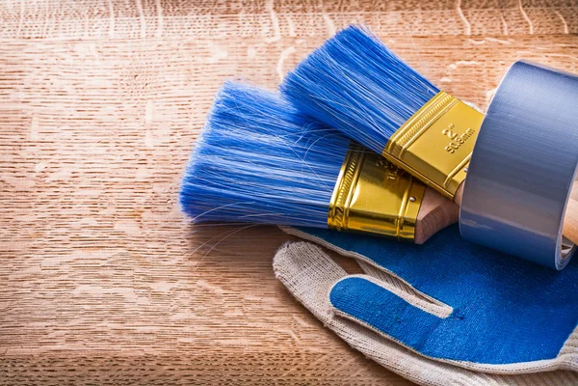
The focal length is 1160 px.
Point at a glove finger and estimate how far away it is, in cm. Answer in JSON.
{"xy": [388, 313], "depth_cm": 60.7}
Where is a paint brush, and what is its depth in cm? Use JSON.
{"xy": [299, 175], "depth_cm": 63.4}
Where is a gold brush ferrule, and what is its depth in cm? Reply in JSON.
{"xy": [436, 143], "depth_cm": 62.1}
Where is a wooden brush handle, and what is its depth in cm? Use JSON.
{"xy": [434, 215], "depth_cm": 62.3}
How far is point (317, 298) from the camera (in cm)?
62.6
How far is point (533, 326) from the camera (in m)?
0.602
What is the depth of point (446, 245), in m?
0.635
